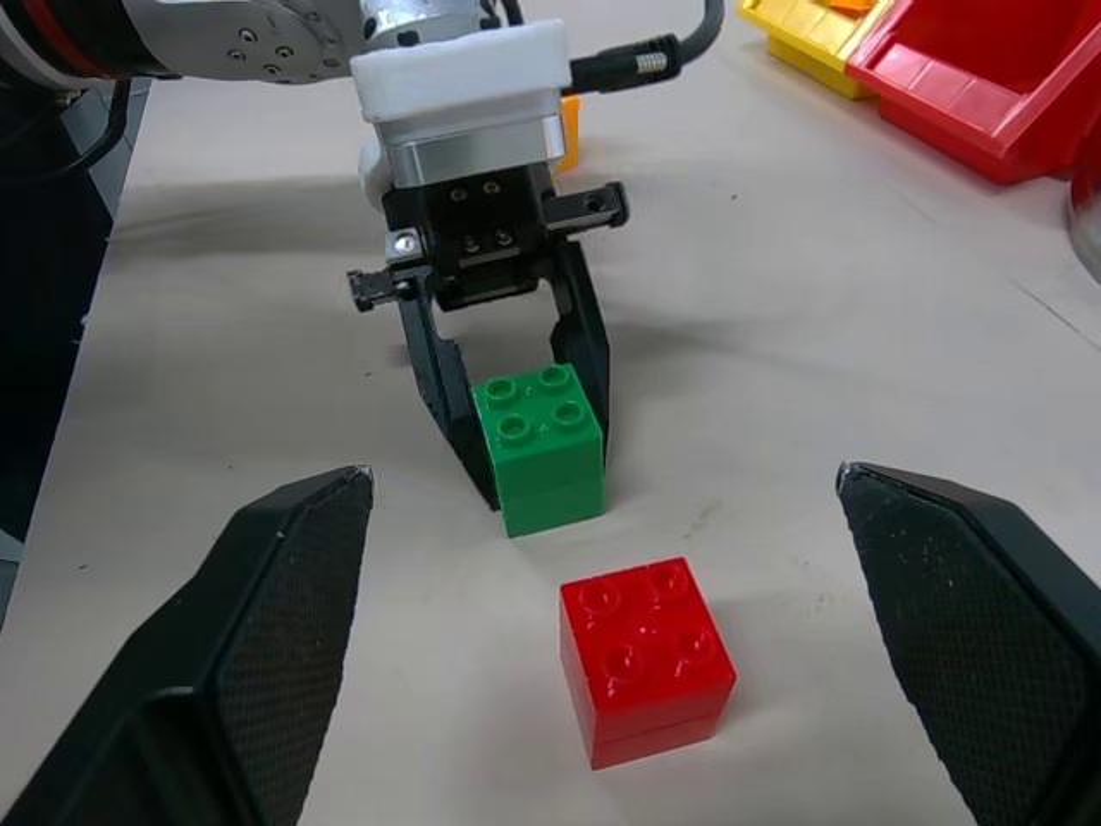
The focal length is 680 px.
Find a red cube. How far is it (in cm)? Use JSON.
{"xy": [644, 663], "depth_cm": 14.7}
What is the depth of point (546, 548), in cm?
20.7
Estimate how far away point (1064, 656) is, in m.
0.060
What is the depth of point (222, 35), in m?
0.250
